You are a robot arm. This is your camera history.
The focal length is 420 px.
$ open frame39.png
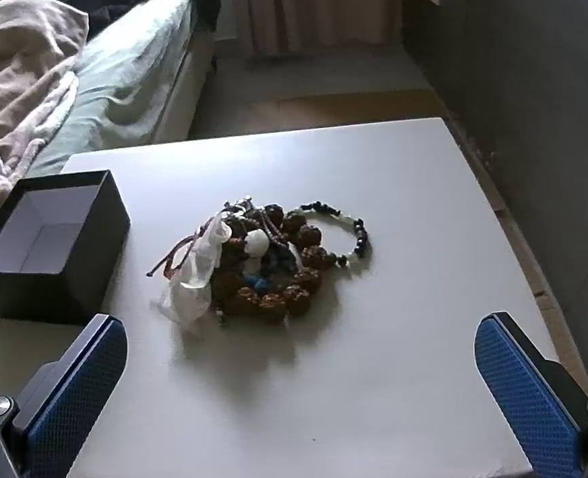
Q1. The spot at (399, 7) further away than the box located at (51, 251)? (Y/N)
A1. Y.

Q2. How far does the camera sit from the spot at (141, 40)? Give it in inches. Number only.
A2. 30.5

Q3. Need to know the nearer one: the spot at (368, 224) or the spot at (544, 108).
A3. spot at (368, 224)

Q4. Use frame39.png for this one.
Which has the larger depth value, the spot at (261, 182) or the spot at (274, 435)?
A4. spot at (261, 182)

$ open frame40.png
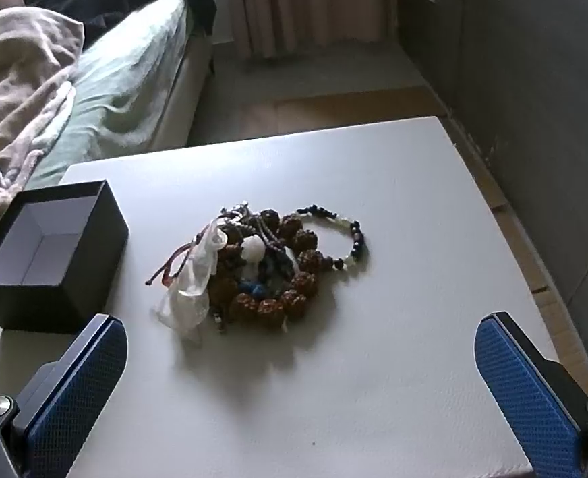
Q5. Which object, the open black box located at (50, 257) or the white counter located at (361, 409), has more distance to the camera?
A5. open black box

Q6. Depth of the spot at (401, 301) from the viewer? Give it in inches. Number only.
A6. 10.7

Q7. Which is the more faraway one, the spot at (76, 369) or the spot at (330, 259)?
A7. spot at (330, 259)

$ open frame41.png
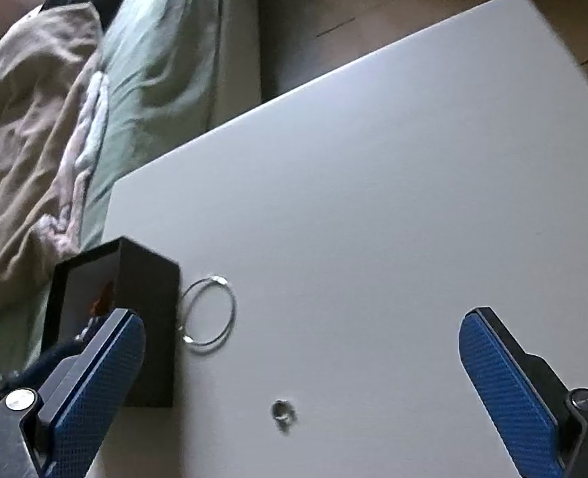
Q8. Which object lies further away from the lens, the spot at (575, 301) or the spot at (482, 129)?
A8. spot at (482, 129)

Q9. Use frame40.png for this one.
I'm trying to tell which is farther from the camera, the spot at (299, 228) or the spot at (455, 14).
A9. spot at (455, 14)

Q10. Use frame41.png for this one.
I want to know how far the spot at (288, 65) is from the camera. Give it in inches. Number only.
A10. 41.5

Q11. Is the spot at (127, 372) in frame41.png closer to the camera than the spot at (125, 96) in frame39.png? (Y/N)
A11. Y.

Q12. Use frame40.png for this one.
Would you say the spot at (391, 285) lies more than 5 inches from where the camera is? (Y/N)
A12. Y.

